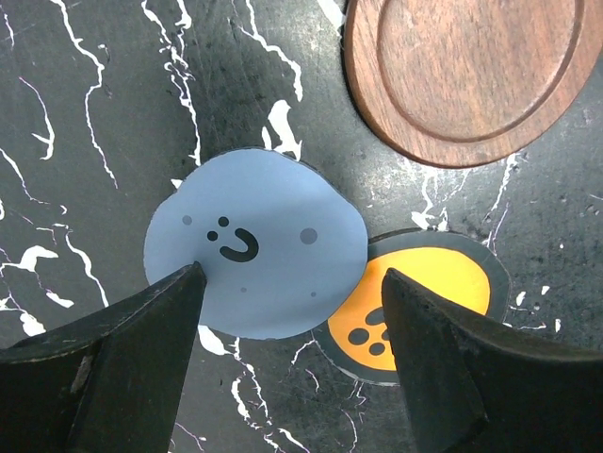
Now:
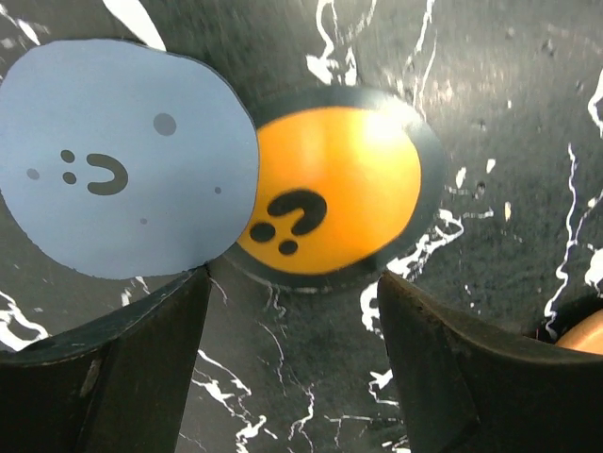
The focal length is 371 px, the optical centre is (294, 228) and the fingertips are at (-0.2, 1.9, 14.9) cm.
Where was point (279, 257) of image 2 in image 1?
[368, 356]
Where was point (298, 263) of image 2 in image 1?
[382, 362]
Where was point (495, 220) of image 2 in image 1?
[546, 332]
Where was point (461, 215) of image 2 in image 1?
[519, 327]
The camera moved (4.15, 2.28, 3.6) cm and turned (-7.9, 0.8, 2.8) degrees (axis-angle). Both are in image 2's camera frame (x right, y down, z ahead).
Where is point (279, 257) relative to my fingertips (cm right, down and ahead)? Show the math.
Match in image 1: (368, 356)
Lens distortion: small
Without the rotation = (368, 356) rotated by (7.9, -0.8, -2.8) degrees = (365, 297)
Disparity in x = 365 - 279 = 86 px
Pixels from centre = 365 - 294 = 71 px
Depth = (focal length * move right - pixels from centre * move ahead) / disparity = (371 * 4.15 - 71 * 3.6) / 86 = (1539.65 - 255.6) / 86 = 1284.05 / 86 = 14.9 cm
Right of the camera = (x - centre x) * depth / focal length = (279 - 294) * 14.9 / 371 = -0.6 cm
Down from the camera = (y - centre y) * depth / focal length = (257 - 228) * 14.9 / 371 = 1.2 cm
From the fingertips = (right, down, depth) - fingertips = (-0.6, 1.2, 14.9) - (-0.2, 1.9, 14.9) = (-0.4, -0.7, 0.0) cm
Would closing now pinch that exact spot? maybe
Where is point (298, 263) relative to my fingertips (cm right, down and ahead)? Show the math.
Match in image 1: (382, 362)
Lens distortion: small
Without the rotation = (382, 362) rotated by (7.9, -0.8, -2.8) degrees = (378, 302)
Disparity in x = 378 - 298 = 80 px
Pixels from centre = 378 - 294 = 84 px
Depth = (focal length * move right - pixels from centre * move ahead) / disparity = (371 * 4.15 - 84 * 3.6) / 80 = (1539.65 - 302.4) / 80 = 1237.25 / 80 = 15.5 cm
Right of the camera = (x - centre x) * depth / focal length = (298 - 294) * 15.5 / 371 = 0.2 cm
Down from the camera = (y - centre y) * depth / focal length = (263 - 228) * 15.5 / 371 = 1.5 cm
From the fingertips = (right, down, depth) - fingertips = (0.2, 1.5, 15.5) - (-0.2, 1.9, 14.9) = (0.4, -0.4, 0.6) cm
Would closing now pinch that exact spot? maybe
